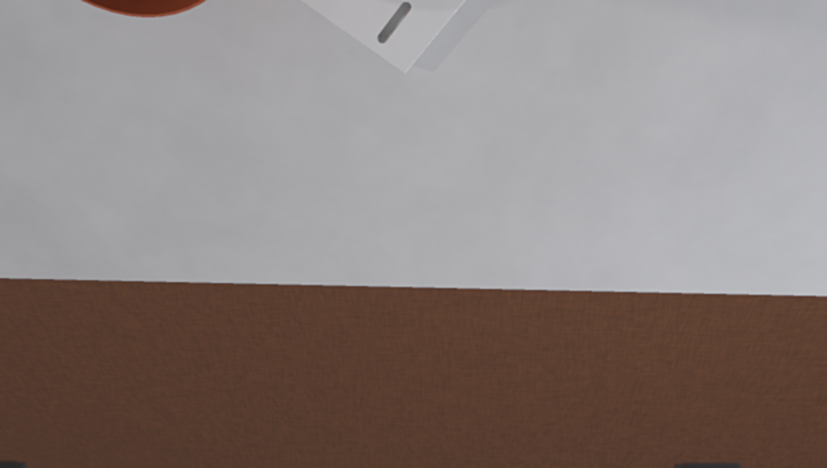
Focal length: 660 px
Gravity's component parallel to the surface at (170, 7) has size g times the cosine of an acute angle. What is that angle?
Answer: 1°
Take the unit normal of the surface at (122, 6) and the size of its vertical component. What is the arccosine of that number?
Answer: 89°
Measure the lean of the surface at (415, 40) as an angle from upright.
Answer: 90°
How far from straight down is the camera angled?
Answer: 42°
